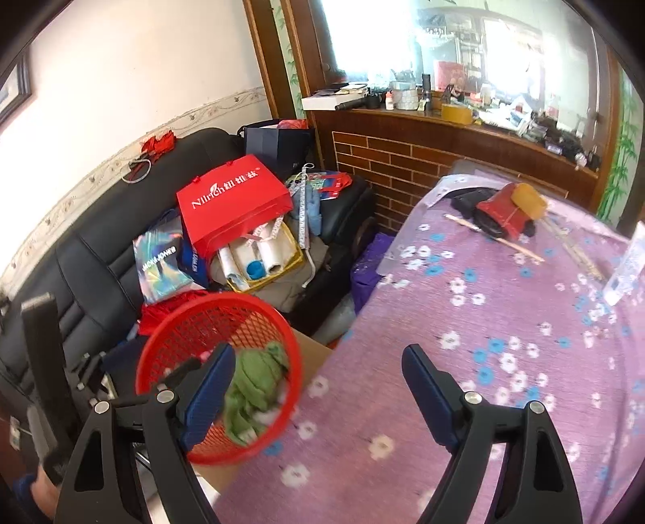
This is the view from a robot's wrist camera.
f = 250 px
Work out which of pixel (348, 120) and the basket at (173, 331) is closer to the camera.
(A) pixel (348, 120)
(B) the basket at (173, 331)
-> B
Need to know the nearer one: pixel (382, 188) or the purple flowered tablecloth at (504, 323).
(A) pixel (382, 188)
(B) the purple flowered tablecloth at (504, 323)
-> B
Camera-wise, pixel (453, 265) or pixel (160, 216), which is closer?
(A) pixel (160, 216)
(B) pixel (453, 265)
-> B
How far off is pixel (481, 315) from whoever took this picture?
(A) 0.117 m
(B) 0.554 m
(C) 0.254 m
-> C
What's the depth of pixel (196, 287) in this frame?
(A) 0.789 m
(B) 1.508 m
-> A
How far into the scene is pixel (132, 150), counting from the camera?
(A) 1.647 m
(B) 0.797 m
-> B
